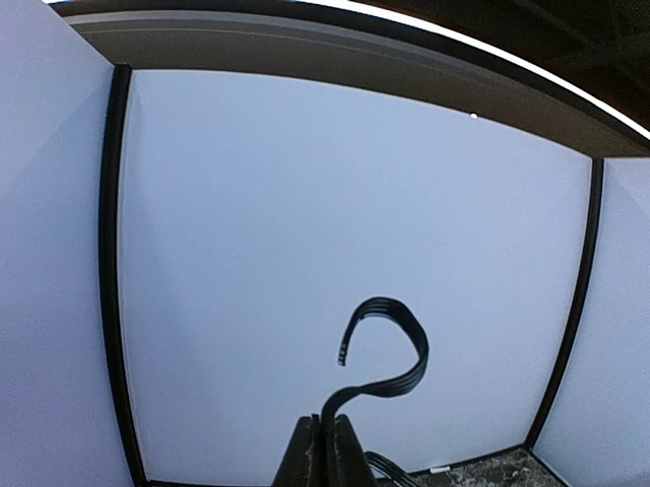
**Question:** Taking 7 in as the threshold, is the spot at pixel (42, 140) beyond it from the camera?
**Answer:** Yes.

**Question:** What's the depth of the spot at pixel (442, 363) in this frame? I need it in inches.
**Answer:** About 30.5 in.

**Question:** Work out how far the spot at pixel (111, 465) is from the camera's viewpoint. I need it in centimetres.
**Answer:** About 53.4 cm.

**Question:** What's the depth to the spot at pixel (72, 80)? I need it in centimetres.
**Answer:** About 38.4 cm.

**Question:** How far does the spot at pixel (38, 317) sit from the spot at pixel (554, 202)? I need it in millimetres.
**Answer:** About 1095 mm.

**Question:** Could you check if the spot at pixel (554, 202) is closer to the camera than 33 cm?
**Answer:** No.

